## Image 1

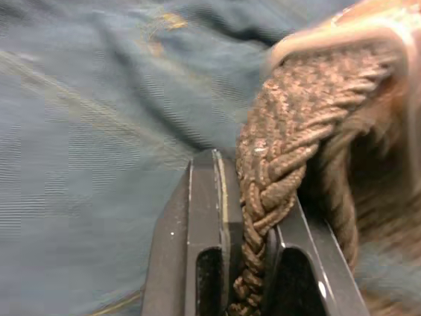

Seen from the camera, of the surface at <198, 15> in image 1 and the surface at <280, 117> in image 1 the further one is the surface at <198, 15> in image 1.
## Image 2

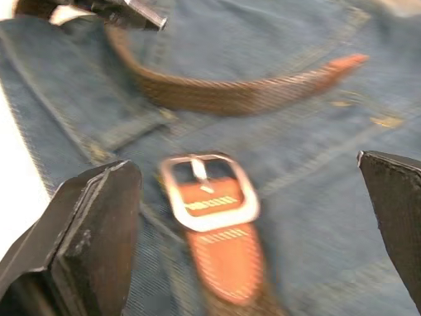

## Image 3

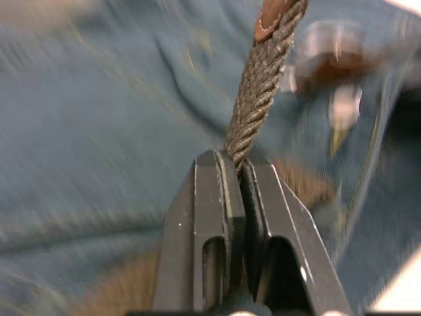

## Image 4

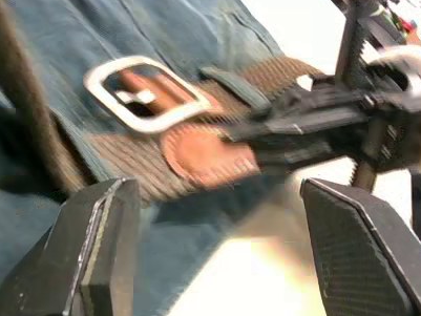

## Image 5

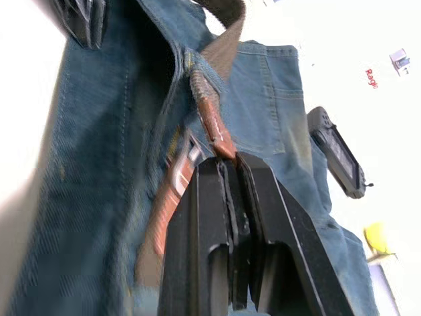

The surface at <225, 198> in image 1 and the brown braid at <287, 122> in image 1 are 2 cm apart.
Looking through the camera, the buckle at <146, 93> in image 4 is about 18 cm away.
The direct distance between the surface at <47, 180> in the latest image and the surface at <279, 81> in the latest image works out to 34 cm.
